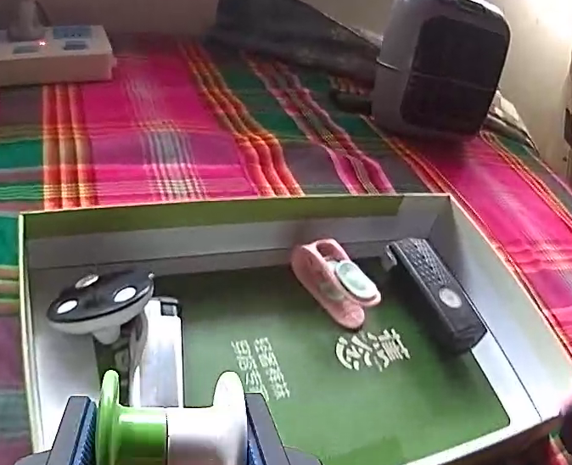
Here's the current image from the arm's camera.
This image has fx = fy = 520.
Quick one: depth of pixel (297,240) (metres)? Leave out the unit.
0.276
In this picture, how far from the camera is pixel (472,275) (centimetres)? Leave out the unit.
29.5
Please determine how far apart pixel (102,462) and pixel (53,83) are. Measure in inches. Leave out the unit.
14.3
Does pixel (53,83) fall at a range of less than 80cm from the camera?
Yes.
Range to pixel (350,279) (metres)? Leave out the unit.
0.246
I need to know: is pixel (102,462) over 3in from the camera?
Yes.
